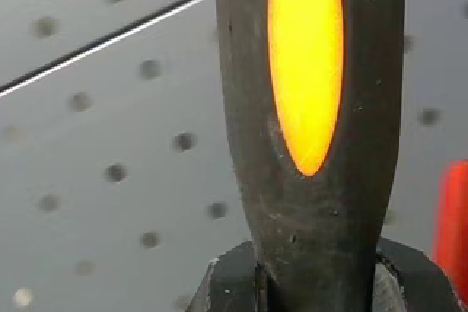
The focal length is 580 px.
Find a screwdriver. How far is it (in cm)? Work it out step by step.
Location: (312, 73)
Edge pixels: (228, 136), (398, 136)
Span in the image = 398 - 228 = 170 px
Physical span: about 2.3 cm
Distance = focal length * physical span / span in the image = 580 * 2.3 / 170 = 7.8 cm
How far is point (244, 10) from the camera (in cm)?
7.4
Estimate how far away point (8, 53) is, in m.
0.191
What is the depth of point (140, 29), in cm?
18.9
